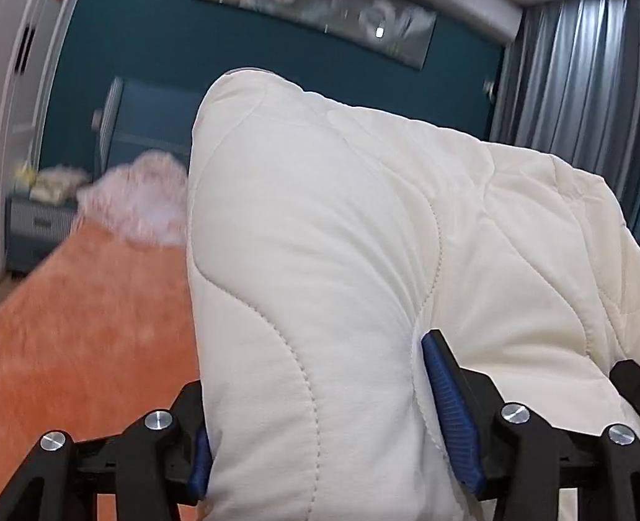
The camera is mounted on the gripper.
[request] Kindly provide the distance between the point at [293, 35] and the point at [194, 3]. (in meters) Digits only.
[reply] 0.6
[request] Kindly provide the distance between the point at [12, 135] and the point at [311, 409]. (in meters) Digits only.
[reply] 2.0
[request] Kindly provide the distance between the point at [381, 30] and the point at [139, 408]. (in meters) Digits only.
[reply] 2.2
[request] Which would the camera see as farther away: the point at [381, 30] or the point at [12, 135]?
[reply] point at [381, 30]
